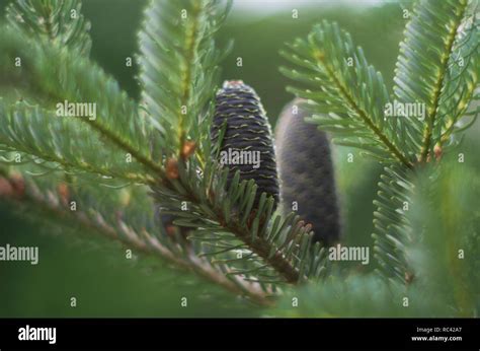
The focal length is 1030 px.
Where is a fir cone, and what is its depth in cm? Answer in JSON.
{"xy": [307, 172], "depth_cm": 62.2}
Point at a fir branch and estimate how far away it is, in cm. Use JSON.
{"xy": [344, 92], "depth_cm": 51.0}
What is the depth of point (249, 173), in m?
0.532
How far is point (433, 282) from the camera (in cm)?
43.0
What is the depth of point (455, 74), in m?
0.533
